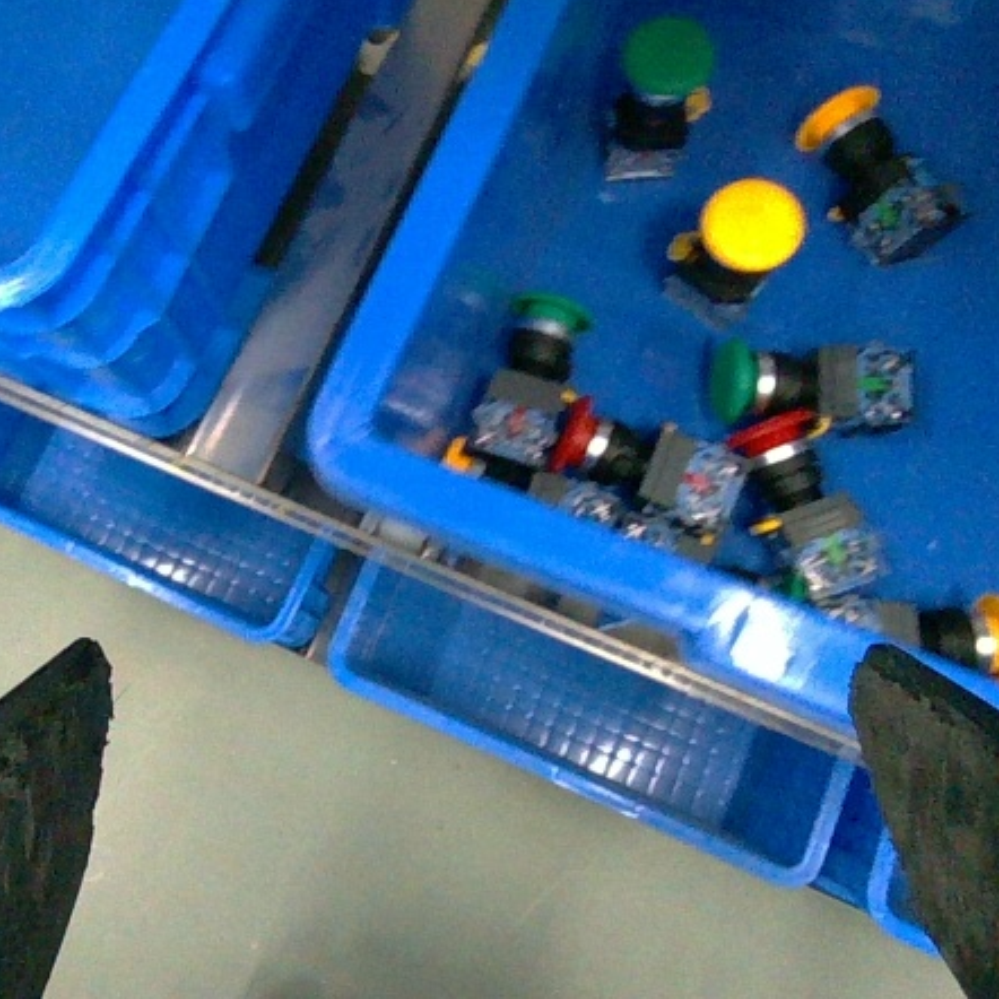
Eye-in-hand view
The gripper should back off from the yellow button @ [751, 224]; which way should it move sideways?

left

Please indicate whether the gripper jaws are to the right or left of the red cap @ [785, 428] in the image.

left

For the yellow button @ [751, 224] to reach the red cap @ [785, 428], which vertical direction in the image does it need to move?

down

